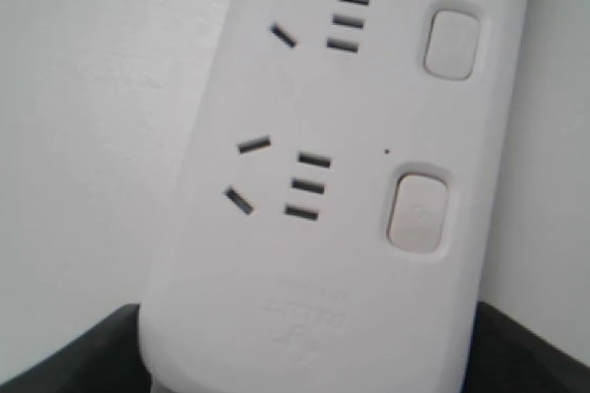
Tell me how far the end effector's fingertips are from the switch. A rough figure will do.

approx. 0.04 m

Give the end-effector-frame move to the power strip, all three parts. A rough figure will do.

right by 0.00 m, up by 0.03 m, back by 0.00 m

